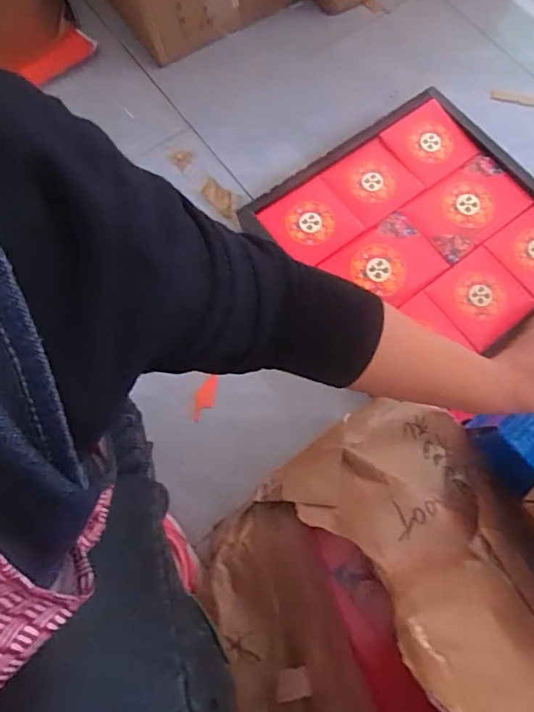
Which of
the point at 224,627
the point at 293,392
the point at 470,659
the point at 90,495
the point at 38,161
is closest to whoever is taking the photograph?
the point at 38,161

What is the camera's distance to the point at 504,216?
2.530 feet

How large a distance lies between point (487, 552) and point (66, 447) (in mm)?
411

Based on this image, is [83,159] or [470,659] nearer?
[83,159]

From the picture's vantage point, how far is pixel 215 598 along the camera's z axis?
626 mm

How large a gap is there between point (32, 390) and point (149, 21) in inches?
36.89

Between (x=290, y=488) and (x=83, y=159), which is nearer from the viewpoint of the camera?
(x=83, y=159)

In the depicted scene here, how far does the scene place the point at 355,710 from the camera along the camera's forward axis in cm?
56.4

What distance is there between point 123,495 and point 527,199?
0.75 m

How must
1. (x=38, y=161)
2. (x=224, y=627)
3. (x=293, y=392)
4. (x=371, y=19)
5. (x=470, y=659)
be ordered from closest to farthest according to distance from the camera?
(x=38, y=161)
(x=470, y=659)
(x=224, y=627)
(x=293, y=392)
(x=371, y=19)

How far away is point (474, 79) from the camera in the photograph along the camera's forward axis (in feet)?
2.97

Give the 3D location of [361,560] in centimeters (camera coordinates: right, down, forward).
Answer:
(11.8, 23.4, 62.1)

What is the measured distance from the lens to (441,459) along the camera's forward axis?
0.59 meters

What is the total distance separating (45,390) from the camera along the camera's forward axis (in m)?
0.18

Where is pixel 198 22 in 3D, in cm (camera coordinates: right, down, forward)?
(-12.5, -64.9, 93.9)

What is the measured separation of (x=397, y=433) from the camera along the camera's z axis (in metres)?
0.62

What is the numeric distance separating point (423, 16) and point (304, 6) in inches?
9.70

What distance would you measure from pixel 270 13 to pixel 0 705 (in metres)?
1.14

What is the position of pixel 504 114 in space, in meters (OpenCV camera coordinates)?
(0.471, -0.481, 0.904)

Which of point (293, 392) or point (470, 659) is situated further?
point (293, 392)

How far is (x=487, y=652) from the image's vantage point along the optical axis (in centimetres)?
40.5

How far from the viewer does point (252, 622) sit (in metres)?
0.61

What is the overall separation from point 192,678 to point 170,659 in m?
0.02
